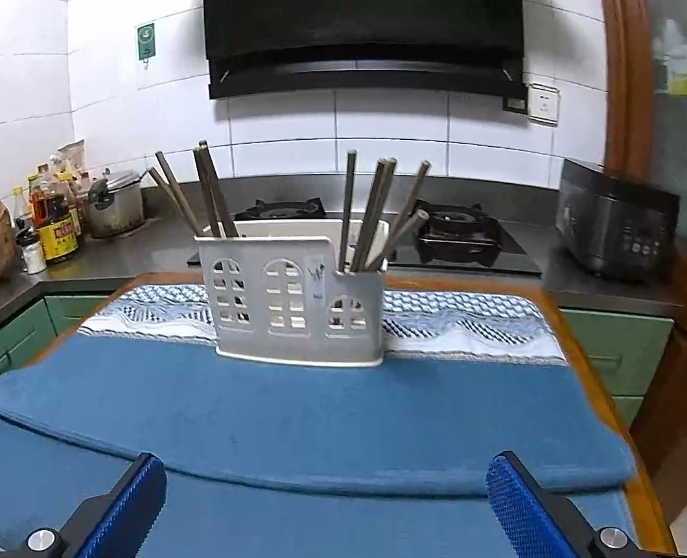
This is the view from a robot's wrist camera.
Say how far pixel (x=640, y=485) is from pixel (x=547, y=228). (Unit: millimetres)

Approx. 975 mm.

How far is pixel (x=403, y=432) away from pixel (x=104, y=151)? (Unit: millimetres)

Approx. 1423 mm.

Pixel (x=547, y=228) further away than pixel (x=403, y=432)? Return a boolean.

True

